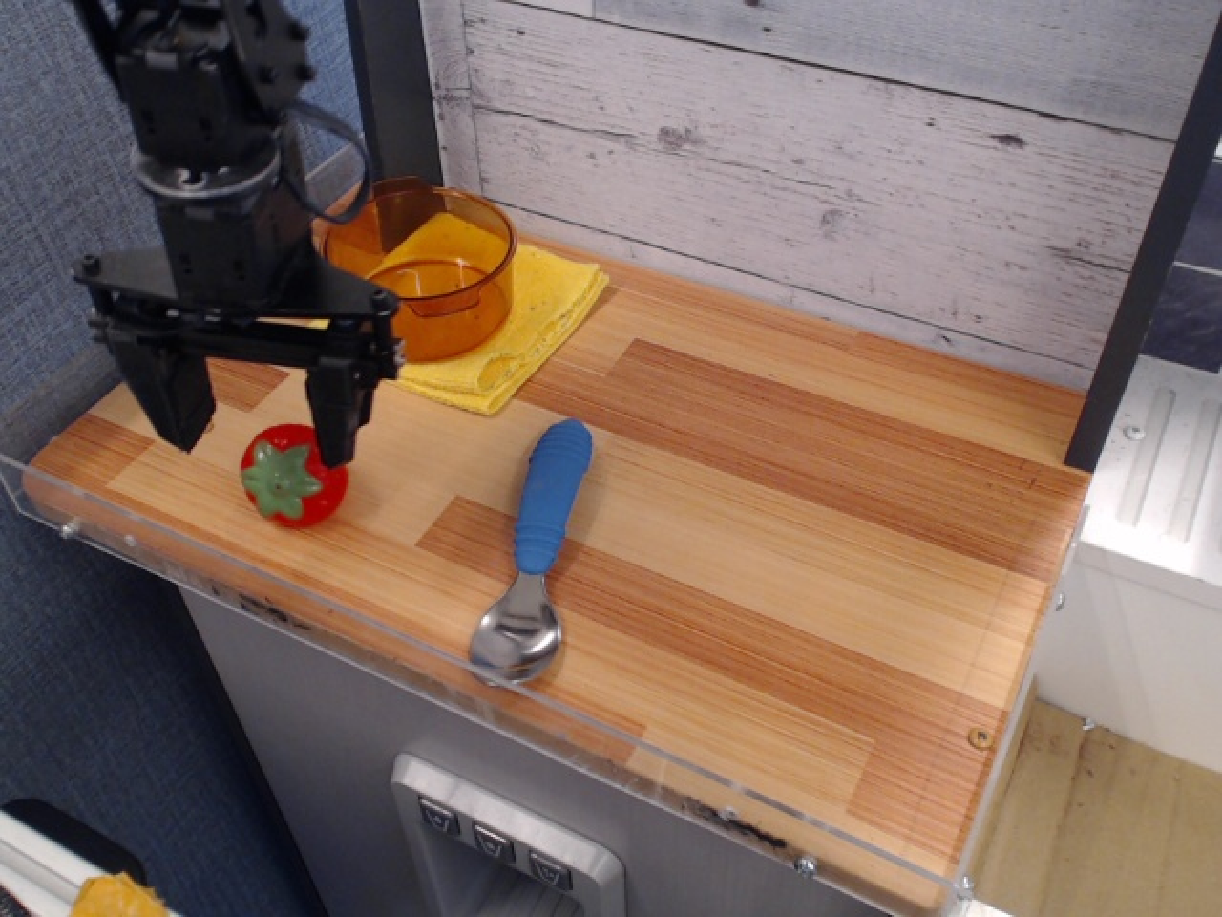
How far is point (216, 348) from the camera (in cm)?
37.5
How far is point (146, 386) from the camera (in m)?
0.38
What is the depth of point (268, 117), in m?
0.32
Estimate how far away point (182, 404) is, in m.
0.40
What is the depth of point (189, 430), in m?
0.40
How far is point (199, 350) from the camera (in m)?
0.38
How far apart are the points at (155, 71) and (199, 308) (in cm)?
7.6
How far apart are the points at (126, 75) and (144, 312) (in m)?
0.09
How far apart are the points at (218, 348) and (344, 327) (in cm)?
4.4
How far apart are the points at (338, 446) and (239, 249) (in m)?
0.08
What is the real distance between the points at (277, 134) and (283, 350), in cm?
6.8
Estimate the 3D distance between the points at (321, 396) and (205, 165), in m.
0.08
